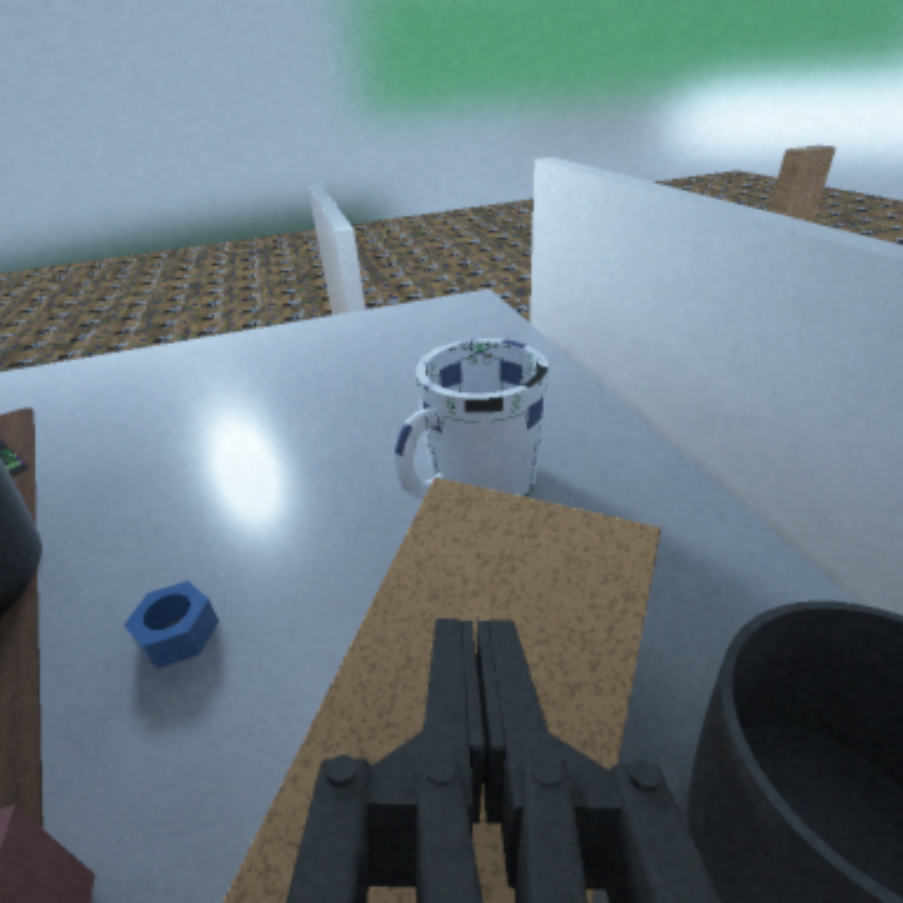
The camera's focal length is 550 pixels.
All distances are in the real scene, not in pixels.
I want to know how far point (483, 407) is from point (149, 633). Approx. 7 inches
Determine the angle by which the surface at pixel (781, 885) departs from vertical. Approx. 2 deg
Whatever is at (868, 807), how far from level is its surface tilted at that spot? Approx. 0 deg
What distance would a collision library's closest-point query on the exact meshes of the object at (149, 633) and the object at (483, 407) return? Approx. 4 inches
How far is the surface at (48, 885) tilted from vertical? Approx. 0 deg
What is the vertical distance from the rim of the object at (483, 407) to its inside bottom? Approx. 3 inches
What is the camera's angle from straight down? Approx. 55 deg
